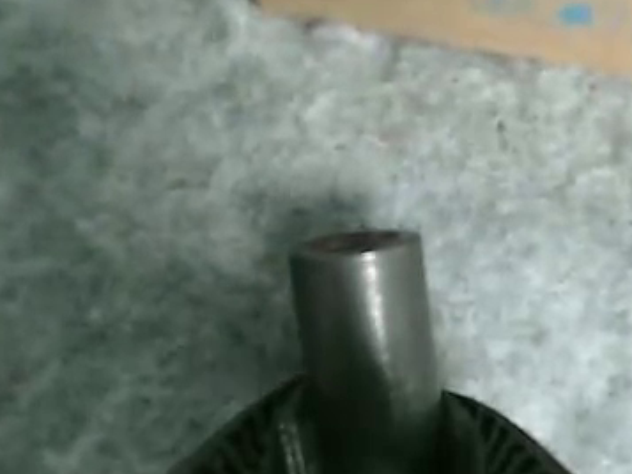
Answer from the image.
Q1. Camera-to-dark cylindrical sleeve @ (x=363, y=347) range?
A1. 10.5 cm

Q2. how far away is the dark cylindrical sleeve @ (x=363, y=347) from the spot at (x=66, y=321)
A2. 5.4 cm

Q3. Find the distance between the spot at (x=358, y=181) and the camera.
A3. 13.0 cm

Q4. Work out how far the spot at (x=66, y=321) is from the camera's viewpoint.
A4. 13.4 cm

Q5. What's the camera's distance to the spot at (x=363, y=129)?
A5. 13.0 cm

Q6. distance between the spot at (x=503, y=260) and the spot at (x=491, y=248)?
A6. 0.3 cm

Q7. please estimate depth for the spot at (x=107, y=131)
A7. 13.5 cm

